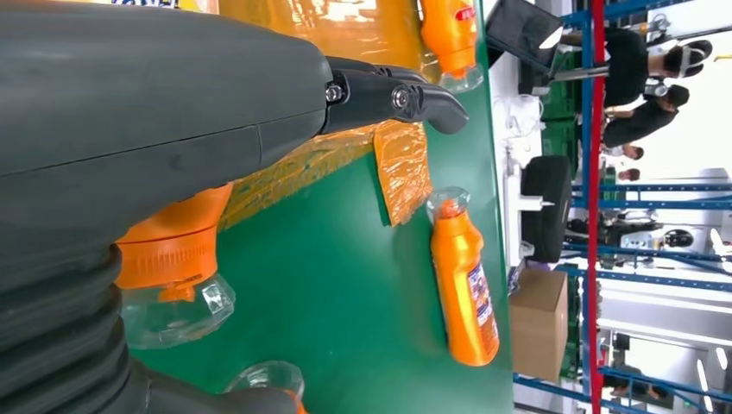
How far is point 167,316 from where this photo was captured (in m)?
0.190

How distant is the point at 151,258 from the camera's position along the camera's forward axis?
0.178 meters

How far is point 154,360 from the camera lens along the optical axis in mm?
246

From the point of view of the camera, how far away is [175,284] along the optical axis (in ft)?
0.614

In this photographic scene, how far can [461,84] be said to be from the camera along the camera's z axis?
1.746 feet

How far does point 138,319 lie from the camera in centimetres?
18.8

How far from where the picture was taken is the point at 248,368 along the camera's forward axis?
30.7 centimetres

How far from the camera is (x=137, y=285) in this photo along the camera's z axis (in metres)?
0.181

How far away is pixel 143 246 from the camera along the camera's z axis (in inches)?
6.89
